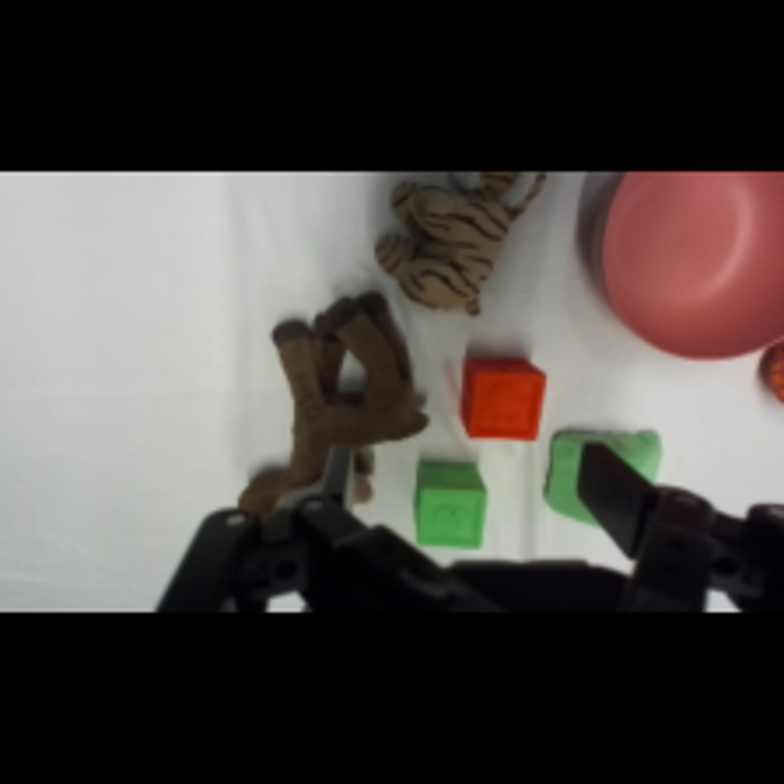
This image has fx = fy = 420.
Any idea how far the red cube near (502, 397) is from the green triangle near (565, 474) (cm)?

11.0 centimeters

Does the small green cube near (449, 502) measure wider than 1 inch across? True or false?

true

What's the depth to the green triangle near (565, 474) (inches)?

15.1 inches

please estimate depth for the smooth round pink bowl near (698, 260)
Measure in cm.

34.7 centimeters

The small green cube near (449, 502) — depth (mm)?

364 millimeters

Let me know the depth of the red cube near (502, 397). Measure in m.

0.335 meters

